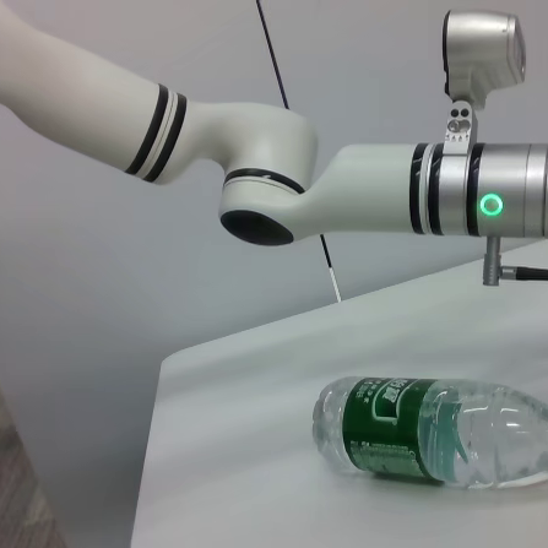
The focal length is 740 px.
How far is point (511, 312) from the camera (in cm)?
68.8
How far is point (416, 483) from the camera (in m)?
0.452
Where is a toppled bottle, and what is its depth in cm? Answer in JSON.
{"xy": [459, 432], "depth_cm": 41.3}
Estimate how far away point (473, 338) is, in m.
0.649
